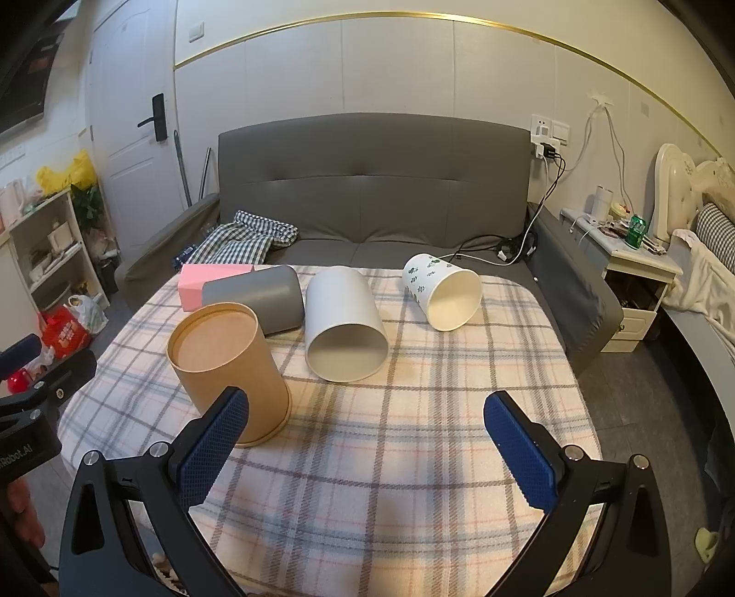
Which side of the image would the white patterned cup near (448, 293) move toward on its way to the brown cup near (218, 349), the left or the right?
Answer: left
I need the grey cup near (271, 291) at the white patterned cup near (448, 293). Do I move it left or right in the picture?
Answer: right
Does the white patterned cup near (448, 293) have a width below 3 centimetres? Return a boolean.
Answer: False
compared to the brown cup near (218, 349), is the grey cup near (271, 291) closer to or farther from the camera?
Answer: farther
